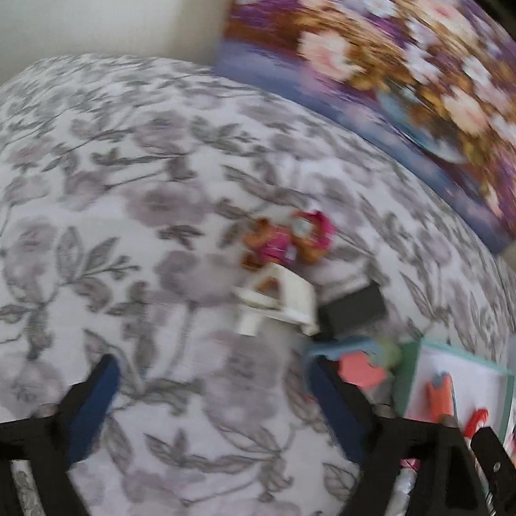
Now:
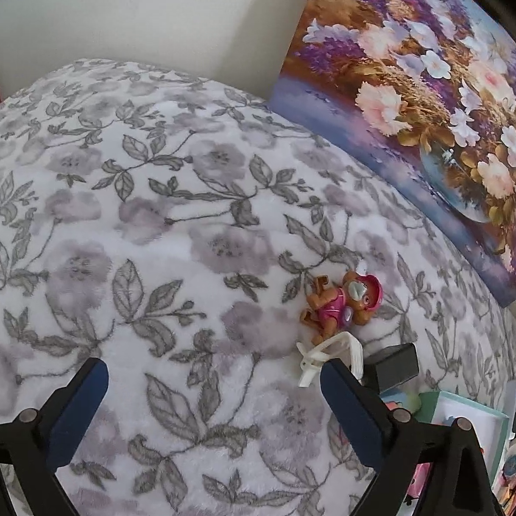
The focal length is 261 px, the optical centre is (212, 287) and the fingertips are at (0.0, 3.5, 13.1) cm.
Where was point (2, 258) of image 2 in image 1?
out of view
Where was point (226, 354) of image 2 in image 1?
[160, 304]
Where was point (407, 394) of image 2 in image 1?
[381, 343]
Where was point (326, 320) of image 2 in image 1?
[267, 261]
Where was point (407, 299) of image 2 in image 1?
[375, 241]
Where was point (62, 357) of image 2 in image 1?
[16, 323]
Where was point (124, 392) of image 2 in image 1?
[67, 350]
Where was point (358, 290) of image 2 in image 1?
[300, 225]
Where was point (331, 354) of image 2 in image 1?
[271, 296]
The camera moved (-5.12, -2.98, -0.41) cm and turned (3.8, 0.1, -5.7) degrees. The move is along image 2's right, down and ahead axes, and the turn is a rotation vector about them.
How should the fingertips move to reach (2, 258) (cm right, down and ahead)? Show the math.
Match in image 1: out of view, so can't triangulate
Estimated depth ≈ 19.4 cm
Right of the camera ≈ -20.7 cm
Down from the camera ≈ -2.9 cm
Offset = (right, down, depth) - fingertips = (-20.7, -2.9, 19.4) - (0.0, 3.5, 13.1) = (-20.7, -6.4, 6.3) cm
Between the fingers? no
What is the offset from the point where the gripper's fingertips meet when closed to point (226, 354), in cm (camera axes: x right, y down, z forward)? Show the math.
Match in image 1: (160, 304)
Lens distortion: small
Without the rotation = (160, 304) rotated by (-3.8, -0.1, 5.7) degrees = (157, 316)
Parallax in x = 157 - 226 = -69 px
Pixels from centre = 157 - 212 = -55 px
Depth = (focal length × move right - pixels from centre × move ahead) / parallax = (261 × (-5.12) - (-55) × (-0.41)) / (-69) = (-1336.32 - 22.55) / (-69) = -1358.87 / (-69) = 19.7 cm
Right of the camera ≈ 1.0 cm
Down from the camera ≈ 5.2 cm
Offset = (right, down, depth) - fingertips = (1.0, 5.2, 19.7) - (0.0, 3.5, 13.1) = (1.0, 1.7, 6.6) cm
Between the fingers? no
